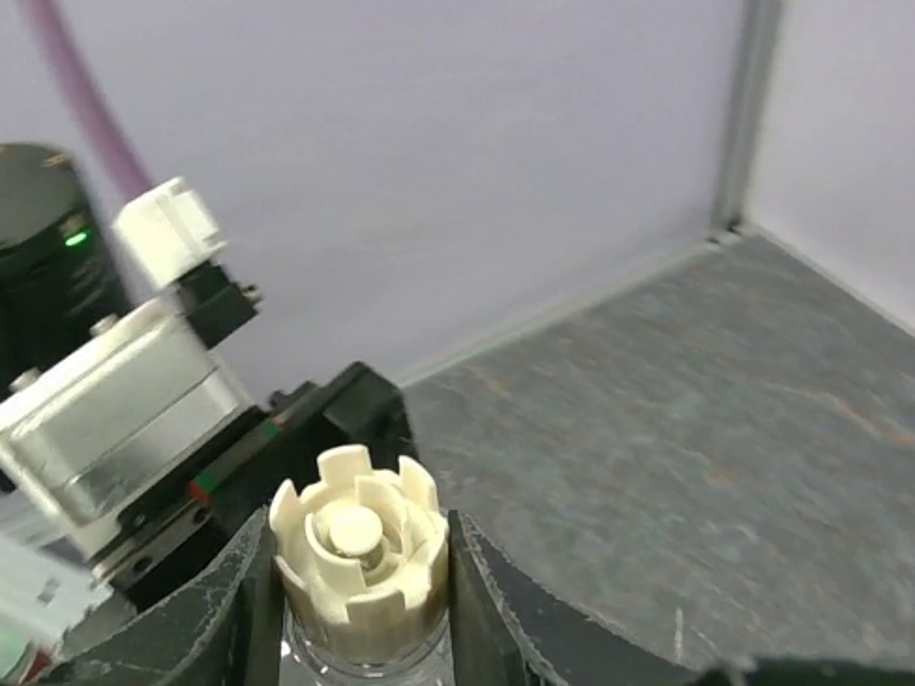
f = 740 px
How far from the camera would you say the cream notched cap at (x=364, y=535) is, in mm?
Maybe 124 millimeters.
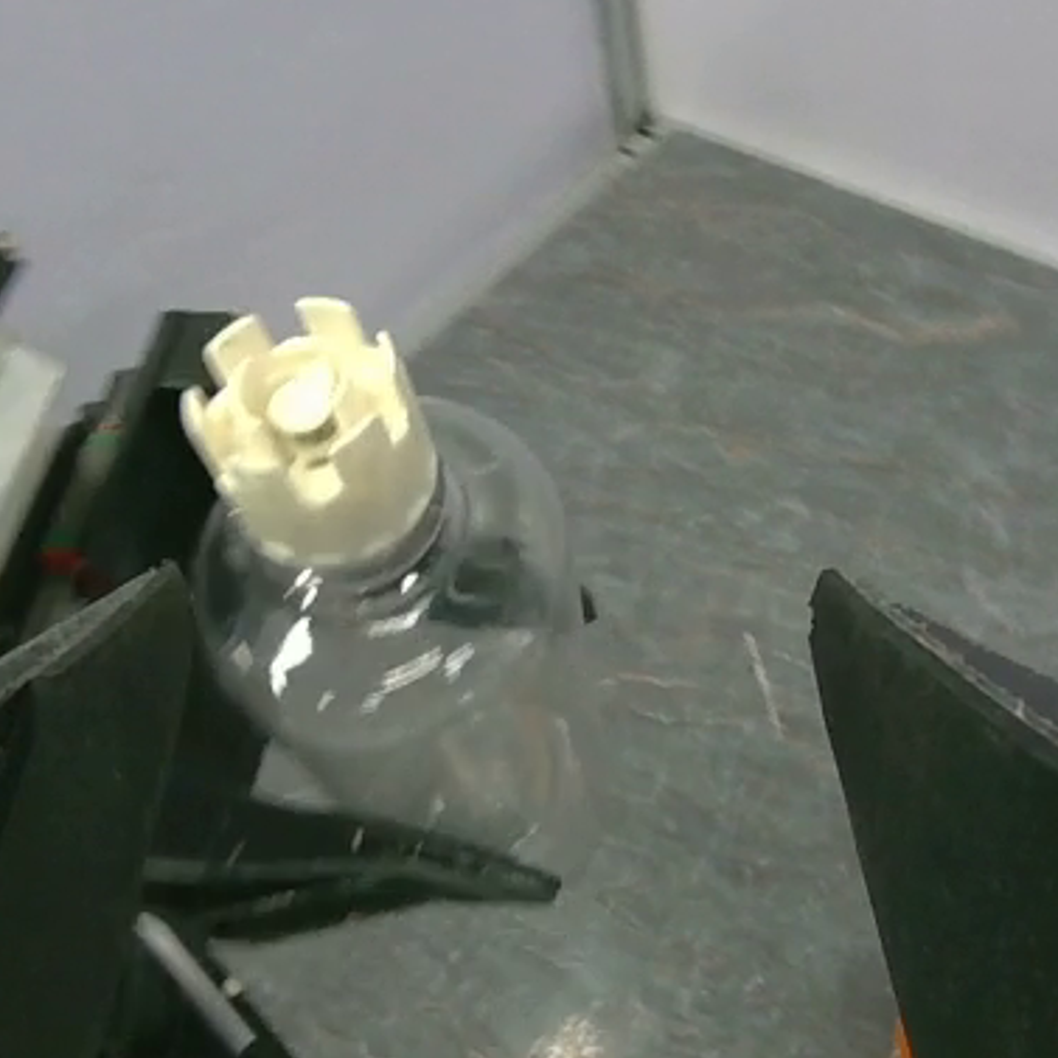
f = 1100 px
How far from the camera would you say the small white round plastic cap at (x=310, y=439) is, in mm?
Maybe 153 millimeters.
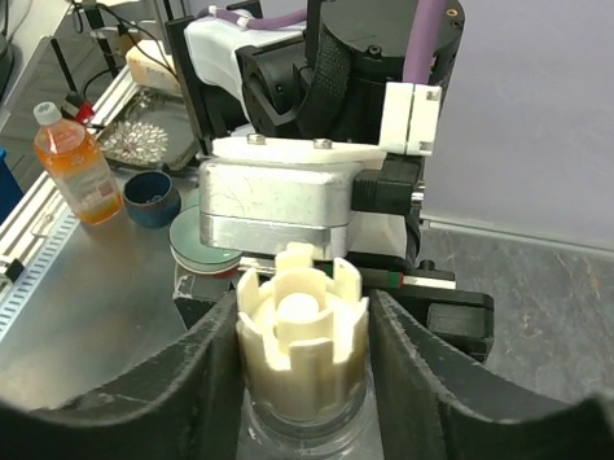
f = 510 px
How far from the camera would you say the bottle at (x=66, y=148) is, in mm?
Maybe 706 millimeters.
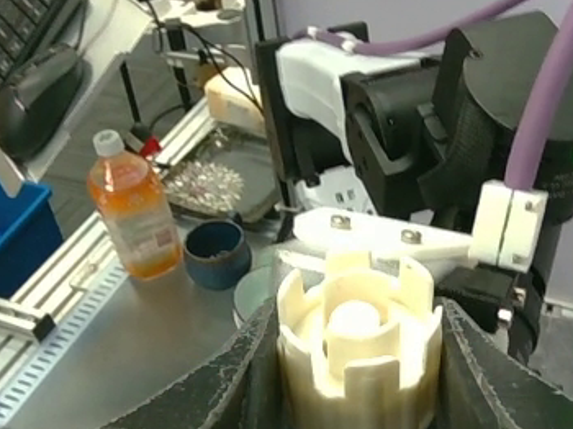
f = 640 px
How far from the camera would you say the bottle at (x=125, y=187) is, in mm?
Maybe 752 millimeters.
